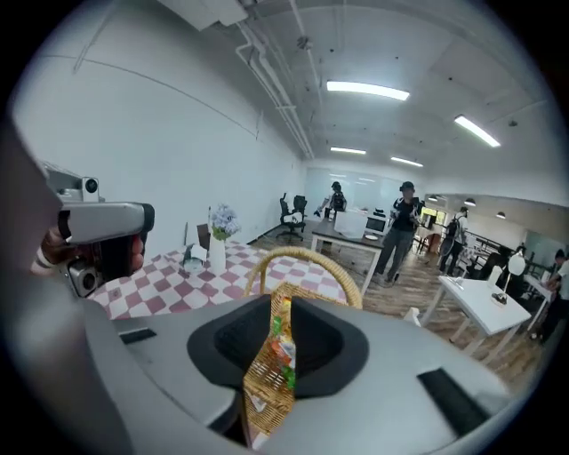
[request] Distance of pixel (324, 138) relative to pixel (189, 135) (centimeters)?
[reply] 470 cm or so.
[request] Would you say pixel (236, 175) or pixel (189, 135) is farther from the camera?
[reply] It would be pixel (236, 175).
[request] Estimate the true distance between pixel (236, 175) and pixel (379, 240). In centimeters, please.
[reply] My estimate is 211 cm.
